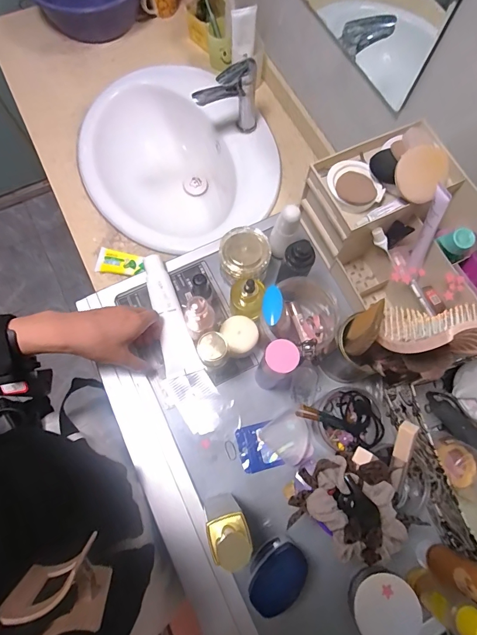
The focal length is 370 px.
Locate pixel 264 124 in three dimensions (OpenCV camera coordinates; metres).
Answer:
(0.063, -0.470, 0.891)

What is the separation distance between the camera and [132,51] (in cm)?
102.0

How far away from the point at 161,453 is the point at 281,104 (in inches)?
33.93

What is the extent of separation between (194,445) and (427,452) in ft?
0.94

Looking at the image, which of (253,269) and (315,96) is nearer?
(253,269)

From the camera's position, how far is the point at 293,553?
398 millimetres

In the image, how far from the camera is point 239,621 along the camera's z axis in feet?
1.43

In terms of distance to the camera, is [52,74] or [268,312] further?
[52,74]

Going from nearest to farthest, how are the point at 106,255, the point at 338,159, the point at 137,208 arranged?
1. the point at 338,159
2. the point at 106,255
3. the point at 137,208

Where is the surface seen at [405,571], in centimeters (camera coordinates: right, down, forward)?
(20.8, 31.7, 45.7)

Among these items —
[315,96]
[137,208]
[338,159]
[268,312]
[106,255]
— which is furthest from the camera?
[137,208]

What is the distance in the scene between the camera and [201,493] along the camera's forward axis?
1.568ft

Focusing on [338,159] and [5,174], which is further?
[5,174]

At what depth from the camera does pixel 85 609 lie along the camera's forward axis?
0.21 metres

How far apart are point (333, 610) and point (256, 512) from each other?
5.43 inches

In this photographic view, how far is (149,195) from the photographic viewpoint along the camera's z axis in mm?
1033

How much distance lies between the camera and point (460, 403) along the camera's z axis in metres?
0.45

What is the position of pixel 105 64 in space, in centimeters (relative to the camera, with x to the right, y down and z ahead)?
(-35.9, -68.4, 99.2)

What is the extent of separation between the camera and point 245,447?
49.5 centimetres

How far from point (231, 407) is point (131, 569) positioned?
215 mm

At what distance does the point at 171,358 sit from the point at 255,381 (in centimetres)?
12.4

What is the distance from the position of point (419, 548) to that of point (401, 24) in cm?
122.2

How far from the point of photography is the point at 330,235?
50.8 centimetres
